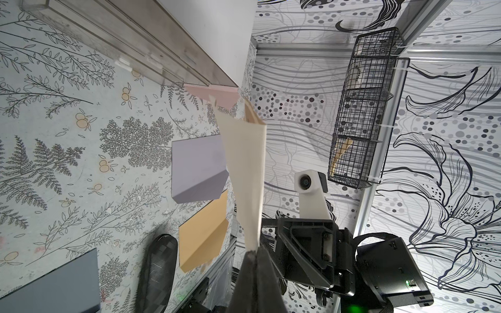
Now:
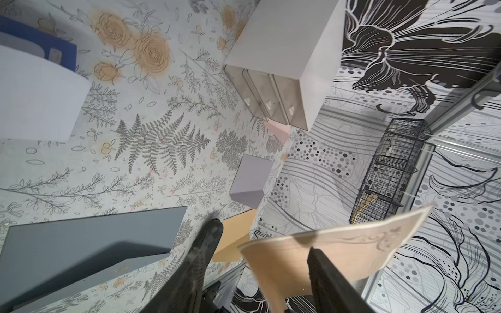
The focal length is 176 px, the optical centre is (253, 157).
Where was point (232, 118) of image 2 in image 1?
[116, 99]
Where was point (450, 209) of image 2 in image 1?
[430, 129]
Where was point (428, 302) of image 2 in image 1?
[415, 228]
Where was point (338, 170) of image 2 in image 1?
[307, 120]
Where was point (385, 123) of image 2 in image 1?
[349, 47]
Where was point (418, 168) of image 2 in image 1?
[393, 93]
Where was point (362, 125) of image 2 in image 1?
[324, 57]
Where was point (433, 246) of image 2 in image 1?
[416, 173]
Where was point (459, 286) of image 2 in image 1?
[444, 205]
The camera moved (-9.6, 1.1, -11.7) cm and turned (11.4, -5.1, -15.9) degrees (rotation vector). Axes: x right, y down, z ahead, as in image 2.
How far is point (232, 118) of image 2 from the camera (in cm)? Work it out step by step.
In image 1: (116, 99)
Lens distortion: small
Corrected for the turn = (116, 99) rotated by (-11.4, 5.1, 15.9) degrees = (160, 109)
Disparity in x = 160 - 232 = -72 px
Pixels from centre = 160 - 253 = -93 px
Depth = (focal length * move right - pixels from centre * move ahead) / disparity = (176 * (-9.6) - (-93) * (-11.7)) / (-72) = (-1689.6 - 1088.1) / (-72) = -2777.7 / (-72) = 38.6 cm
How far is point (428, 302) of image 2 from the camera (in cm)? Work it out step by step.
In image 1: (415, 228)
Lens distortion: small, but non-square pixels can throw off triangulation
Depth ≈ 56.0 cm
